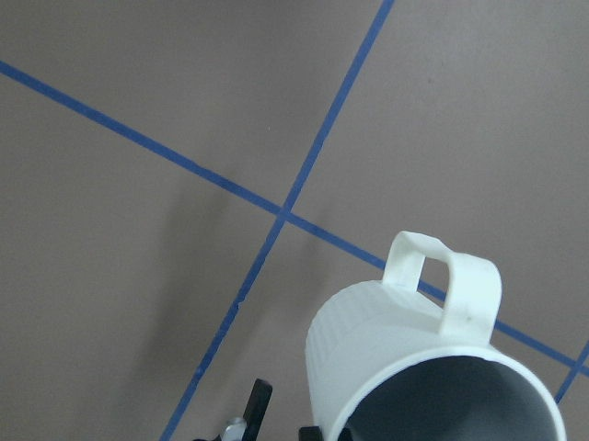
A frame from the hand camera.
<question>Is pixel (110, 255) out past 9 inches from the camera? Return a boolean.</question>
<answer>true</answer>
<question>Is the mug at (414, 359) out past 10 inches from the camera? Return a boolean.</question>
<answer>false</answer>
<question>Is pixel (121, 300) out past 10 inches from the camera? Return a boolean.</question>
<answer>true</answer>
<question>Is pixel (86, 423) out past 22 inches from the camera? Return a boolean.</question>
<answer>false</answer>
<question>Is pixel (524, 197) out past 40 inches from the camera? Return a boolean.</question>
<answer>false</answer>
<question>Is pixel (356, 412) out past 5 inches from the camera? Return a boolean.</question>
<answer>true</answer>
